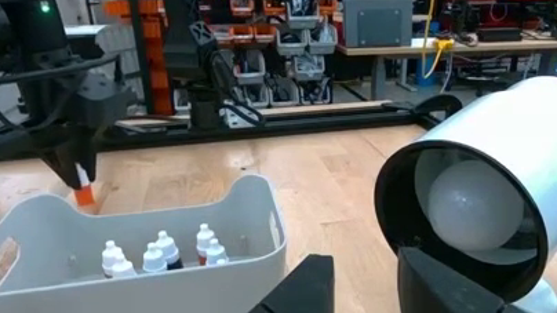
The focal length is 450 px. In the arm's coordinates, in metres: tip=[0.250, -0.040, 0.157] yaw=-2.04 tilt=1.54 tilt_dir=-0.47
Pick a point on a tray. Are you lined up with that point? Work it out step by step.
Tray: pixel (43, 262)
Going straight down, the gripper lands: below the picture
Error right in the picture: about -0.240 m
Error up in the picture: about 0.215 m
Picture right, in the arm's axes = (cos(yaw), sin(yaw)) = (cos(-2.04), sin(-2.04)) = (-0.452, -0.892)
Picture up, in the arm's axes = (-sin(yaw), cos(yaw)) = (0.892, -0.452)
Move = error right * picture right + error up * picture up = -0.240 * (-0.452, -0.892) + 0.215 * (0.892, -0.452) = (0.300, 0.117) m
New position = tip + move = (0.250, -0.040) + (0.300, 0.117) = (0.550, 0.077) m
Distance to move = sqrt(0.300^2 + 0.117^2) = 0.322 m
Lined up (within 0.02 m)? 0.322 >= 0.02, so no
